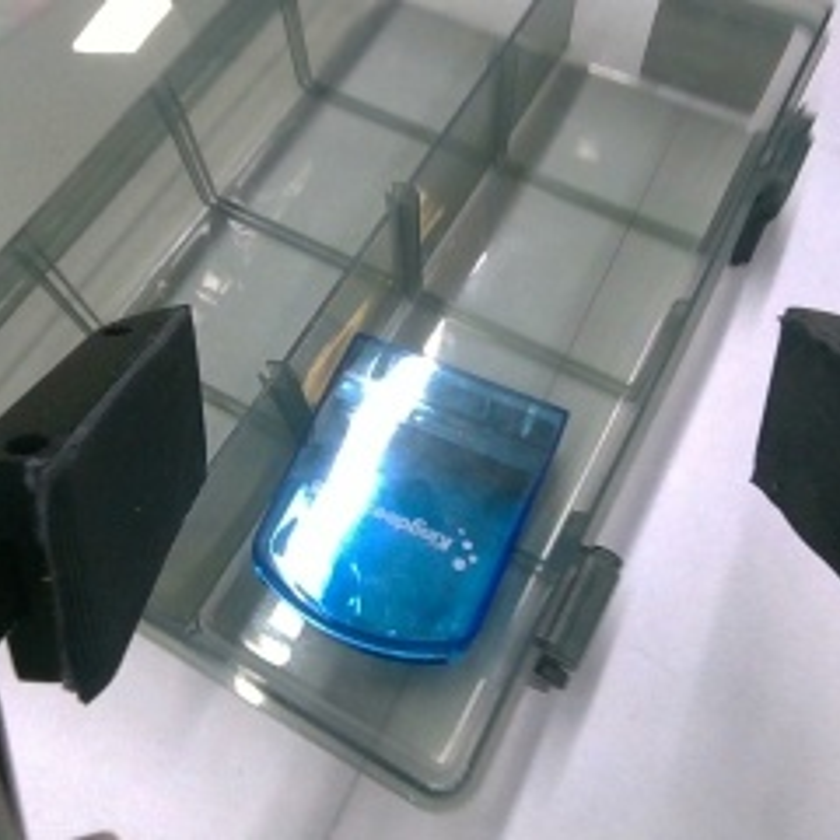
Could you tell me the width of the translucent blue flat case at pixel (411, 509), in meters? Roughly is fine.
0.05 meters
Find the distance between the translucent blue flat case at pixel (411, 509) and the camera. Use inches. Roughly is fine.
6 inches
